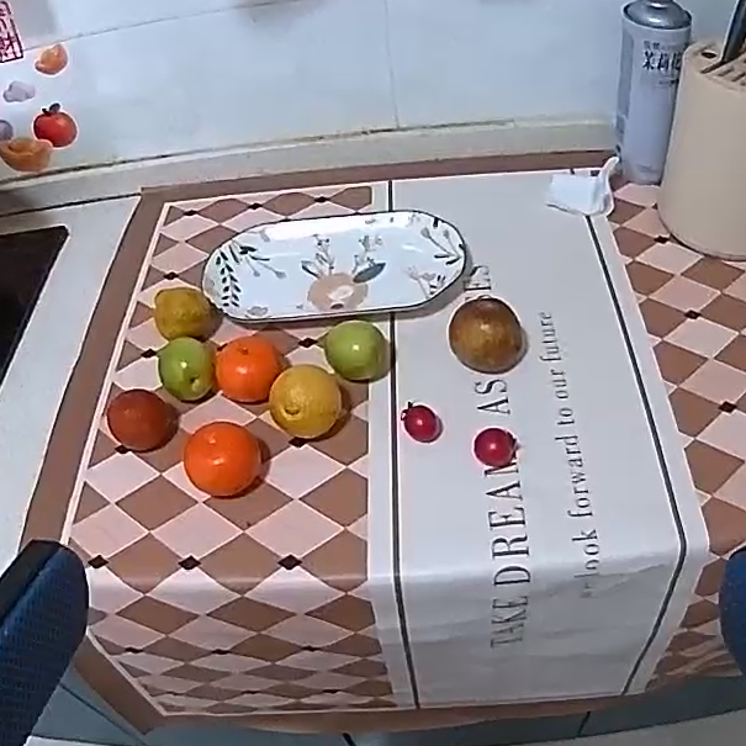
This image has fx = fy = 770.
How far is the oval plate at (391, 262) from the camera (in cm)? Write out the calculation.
True size ≈ 28.3 cm
Edges: (203, 279), (466, 255)
Size in the image = √((466 − 203)² + (279 − 255)²) = 264 px
Depth = focal length × true size / size in the image = 770 × 28.3 / 264 = 82.5 cm
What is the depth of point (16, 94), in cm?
87.2
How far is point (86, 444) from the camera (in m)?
0.683
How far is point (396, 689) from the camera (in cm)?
71.0
